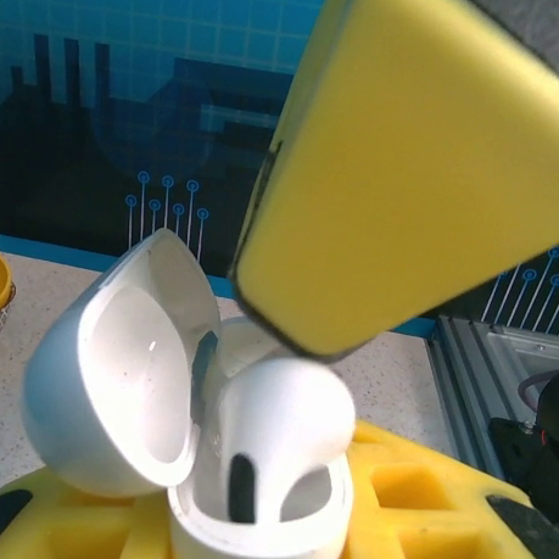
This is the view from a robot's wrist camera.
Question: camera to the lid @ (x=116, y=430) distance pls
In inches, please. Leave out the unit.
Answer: 1.8

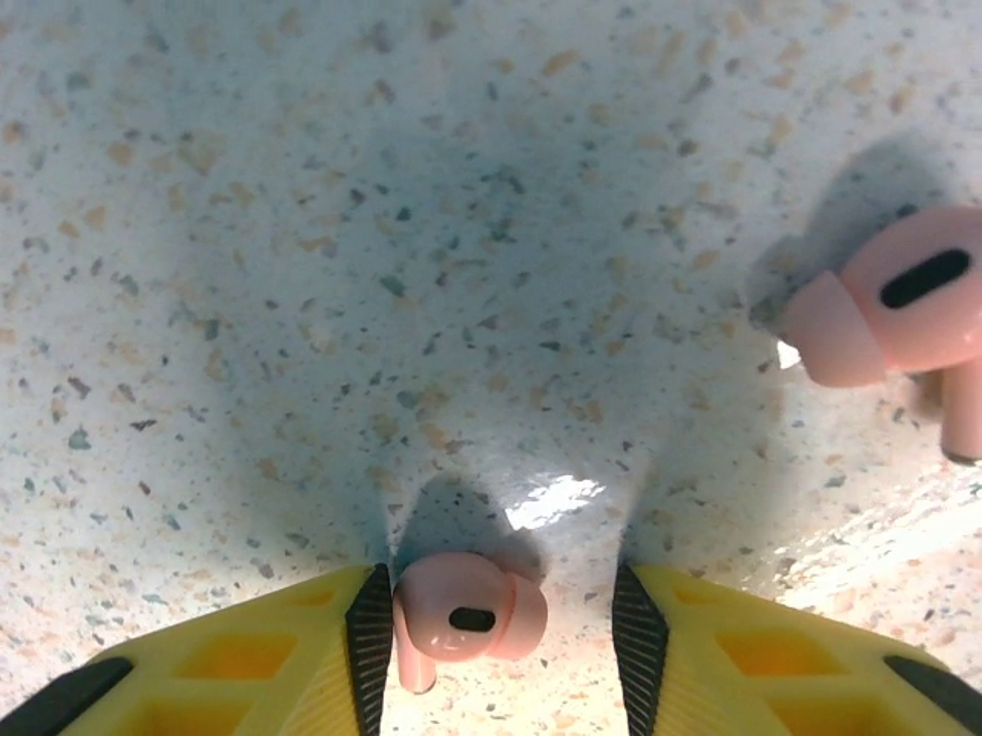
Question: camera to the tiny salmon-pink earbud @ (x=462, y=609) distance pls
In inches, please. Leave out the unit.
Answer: 3.3

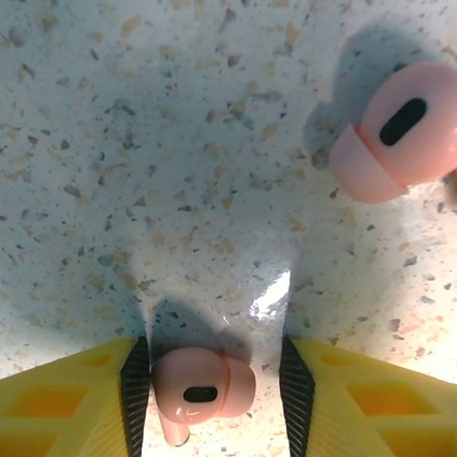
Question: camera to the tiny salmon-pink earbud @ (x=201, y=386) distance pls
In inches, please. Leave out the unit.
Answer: 3.4

